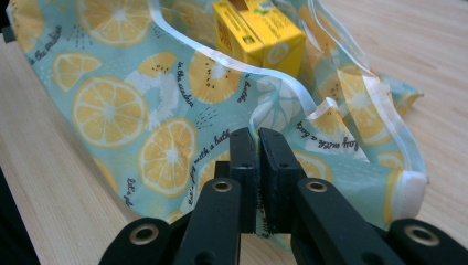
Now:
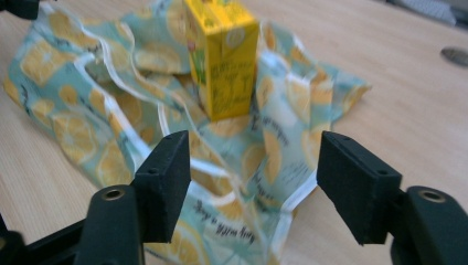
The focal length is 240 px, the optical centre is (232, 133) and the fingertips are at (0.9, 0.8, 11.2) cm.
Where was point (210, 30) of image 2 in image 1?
[251, 48]
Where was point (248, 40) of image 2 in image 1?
[293, 53]
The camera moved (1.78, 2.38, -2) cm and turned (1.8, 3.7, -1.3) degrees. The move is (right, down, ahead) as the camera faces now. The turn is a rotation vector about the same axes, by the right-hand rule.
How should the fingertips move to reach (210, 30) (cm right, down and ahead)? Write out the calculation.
Match in image 1: (251, 48)
Lens distortion: small
Corrected for the turn = (251, 48) rotated by (-1.8, -3.7, 1.3) degrees = (237, 57)
Shift in x = 237 − 210 = 27 px
Pixels from centre = 237 − 232 = 5 px
Depth = (focal length × move right − pixels from centre × move ahead) / shift = (240 × 1.78 − 5 × (-2)) / 27 = (427.2 − (-10)) / 27 = 437.2 / 27 = 16.2 cm
Right of the camera = (x − centre x) × depth / focal length = (210 − 232) × 16.2 / 240 = -1.5 cm
Down from the camera = (y − centre y) × depth / focal length = (30 − 133) × 16.2 / 240 = -7.0 cm
Offset = (right, down, depth) − fingertips = (-1.5, -7.0, 16.2) − (0.9, 0.8, 11.2) = (-2.4, -7.8, 5.0) cm
Between the fingers? no
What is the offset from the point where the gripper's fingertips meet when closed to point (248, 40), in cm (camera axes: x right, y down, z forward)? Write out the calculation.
Match in image 1: (293, 53)
Lens distortion: small
Corrected for the turn = (293, 53) rotated by (-1.8, -3.7, 1.3) degrees = (278, 64)
Shift in x = 278 − 248 = 30 px
Pixels from centre = 278 − 232 = 46 px
Depth = (focal length × move right − pixels from centre × move ahead) / shift = (240 × 1.78 − 46 × (-2)) / 30 = (427.2 − (-92)) / 30 = 519.2 / 30 = 17.3 cm
Right of the camera = (x − centre x) × depth / focal length = (248 − 232) × 17.3 / 240 = 1.2 cm
Down from the camera = (y − centre y) × depth / focal length = (40 − 133) × 17.3 / 240 = -6.7 cm
Offset = (right, down, depth) − fingertips = (1.2, -6.7, 17.3) − (0.9, 0.8, 11.2) = (0.3, -7.5, 6.1) cm
Between the fingers? no
